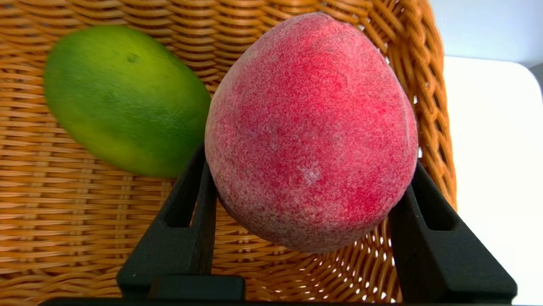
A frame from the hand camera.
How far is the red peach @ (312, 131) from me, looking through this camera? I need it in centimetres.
7.2 cm
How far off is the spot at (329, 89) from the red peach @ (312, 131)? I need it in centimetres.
1.2 cm
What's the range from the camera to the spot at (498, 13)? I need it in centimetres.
18.3 cm
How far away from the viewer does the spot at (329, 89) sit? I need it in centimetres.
7.2 cm
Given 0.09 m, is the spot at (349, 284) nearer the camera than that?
no
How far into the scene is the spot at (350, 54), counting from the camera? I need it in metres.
0.077 m
